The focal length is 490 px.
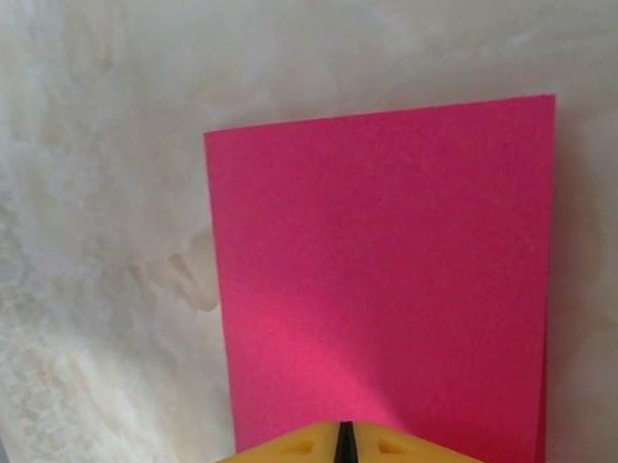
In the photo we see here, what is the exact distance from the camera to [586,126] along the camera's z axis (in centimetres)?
7.1

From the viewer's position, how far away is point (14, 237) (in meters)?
0.302

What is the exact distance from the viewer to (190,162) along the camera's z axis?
0.149 meters

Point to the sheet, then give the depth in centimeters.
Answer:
[382, 268], 9.6 centimeters

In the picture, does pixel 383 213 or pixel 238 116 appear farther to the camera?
pixel 238 116

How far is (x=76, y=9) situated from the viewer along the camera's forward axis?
6.86 inches

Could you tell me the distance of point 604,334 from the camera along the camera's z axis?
76 millimetres

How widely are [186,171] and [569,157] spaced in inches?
4.31

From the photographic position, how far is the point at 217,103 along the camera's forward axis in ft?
0.435

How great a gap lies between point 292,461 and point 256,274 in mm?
58

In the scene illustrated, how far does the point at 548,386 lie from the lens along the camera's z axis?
0.277 feet

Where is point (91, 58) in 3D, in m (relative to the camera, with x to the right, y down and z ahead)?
(-0.075, -0.059, 0.176)

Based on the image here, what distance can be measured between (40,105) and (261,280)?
0.156m

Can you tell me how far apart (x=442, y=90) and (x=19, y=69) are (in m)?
0.210

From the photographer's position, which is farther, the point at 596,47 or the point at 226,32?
the point at 226,32

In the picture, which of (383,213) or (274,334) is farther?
(274,334)

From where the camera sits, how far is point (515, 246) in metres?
0.078

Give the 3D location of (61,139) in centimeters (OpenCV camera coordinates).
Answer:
(-10.3, -3.8, 21.2)
